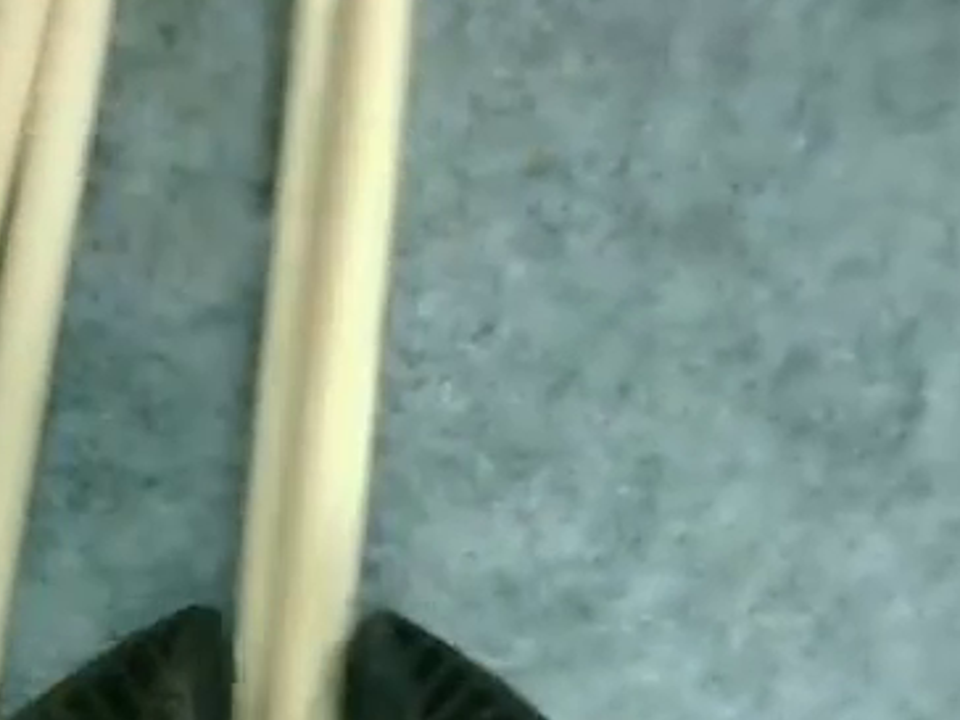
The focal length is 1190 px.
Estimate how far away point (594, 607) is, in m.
0.123
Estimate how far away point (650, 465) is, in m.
0.122
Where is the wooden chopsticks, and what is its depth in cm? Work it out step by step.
Position in the image: (325, 193)
Endpoints: (253, 423), (372, 435)
Apparent span = sqrt((372 - 253)^2 + (435 - 423)^2) = 120 px
True span: about 1.2 cm
Depth = focal length * true span / apparent span = 1190 * 1.2 / 120 = 11.9 cm
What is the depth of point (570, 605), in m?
0.122
